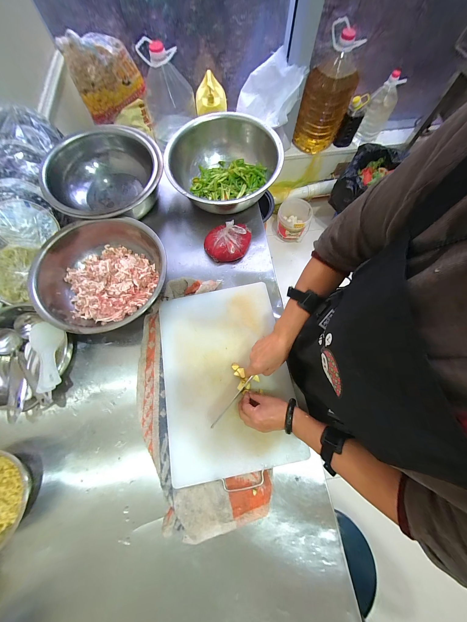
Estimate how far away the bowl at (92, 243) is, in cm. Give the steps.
Opposite edges: (28, 276), (165, 275)
Real span ~ 39.3 cm
Span in pixels = sqrt((165 - 28)**2 + (276 - 275)**2) = 137 px
Focal length ~ 200 px
Distance = focal length * real span / span in pixels = 200 * 39.3 / 137 = 57.4 cm
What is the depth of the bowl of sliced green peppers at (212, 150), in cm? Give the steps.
Opposite edges: (162, 158), (284, 158)
Real span ~ 39.6 cm
Span in pixels = 284 - 162 = 122 px
Distance = focal length * real span / span in pixels = 200 * 39.6 / 122 = 64.9 cm
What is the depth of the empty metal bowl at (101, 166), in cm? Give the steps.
Opposite edges: (40, 170), (163, 170)
Real span ~ 40.5 cm
Span in pixels = 163 - 40 = 123 px
Distance = focal length * real span / span in pixels = 200 * 40.5 / 123 = 65.9 cm
